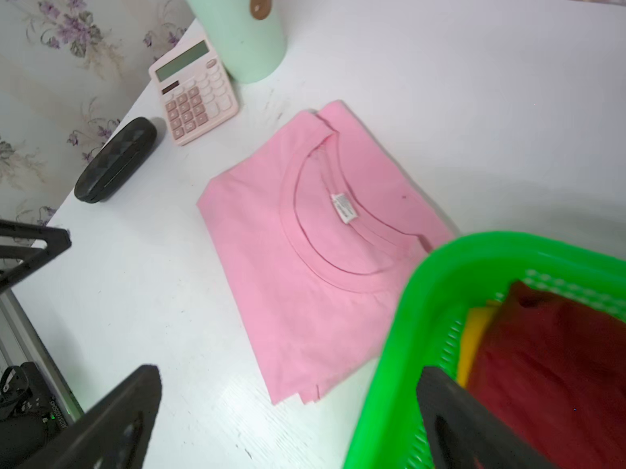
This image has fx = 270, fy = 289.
- distance gripper fingertips→the black oval case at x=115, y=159? No need to be exact.
- 17 inches.
- distance gripper fingertips→the pale pink plastic calculator? No need to be exact.
- 17 inches.
- distance gripper fingertips→the mustard yellow cloth t-shirt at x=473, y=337? No need to be exact.
- 8 inches.
